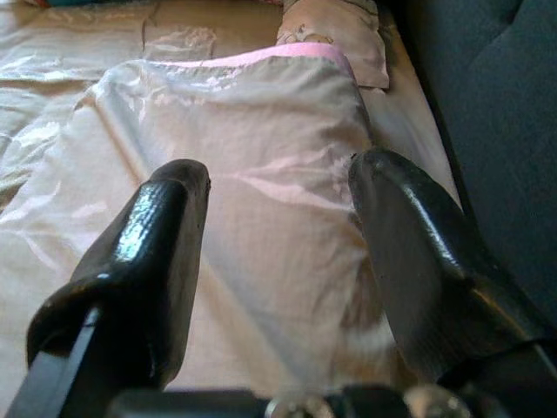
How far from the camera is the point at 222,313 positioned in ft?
0.74

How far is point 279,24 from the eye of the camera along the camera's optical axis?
70.0cm

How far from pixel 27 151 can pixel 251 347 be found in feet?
1.66

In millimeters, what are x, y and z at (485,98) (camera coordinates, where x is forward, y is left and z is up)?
(380, -227, 118)

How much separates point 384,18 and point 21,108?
2.264ft

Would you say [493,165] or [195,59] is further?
[195,59]

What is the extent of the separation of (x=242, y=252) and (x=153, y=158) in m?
0.14

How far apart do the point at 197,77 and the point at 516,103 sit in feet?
1.12

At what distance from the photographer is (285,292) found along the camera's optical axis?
23.0 cm

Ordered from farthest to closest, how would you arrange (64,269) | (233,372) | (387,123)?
(387,123)
(64,269)
(233,372)

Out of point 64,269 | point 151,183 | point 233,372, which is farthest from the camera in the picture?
point 64,269

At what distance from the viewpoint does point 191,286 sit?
8.0 cm

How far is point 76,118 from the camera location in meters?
0.41

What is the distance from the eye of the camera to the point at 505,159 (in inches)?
13.50

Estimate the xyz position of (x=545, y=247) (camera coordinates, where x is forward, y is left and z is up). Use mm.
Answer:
(287, -220, -33)

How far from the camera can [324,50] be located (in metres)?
0.42

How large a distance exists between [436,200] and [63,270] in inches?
11.05

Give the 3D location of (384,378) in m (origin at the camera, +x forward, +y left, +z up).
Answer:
(0.210, -0.064, -0.103)

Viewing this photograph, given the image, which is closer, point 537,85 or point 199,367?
point 199,367

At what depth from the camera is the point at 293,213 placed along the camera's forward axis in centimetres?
26.9

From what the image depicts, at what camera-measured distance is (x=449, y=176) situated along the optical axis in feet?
1.53
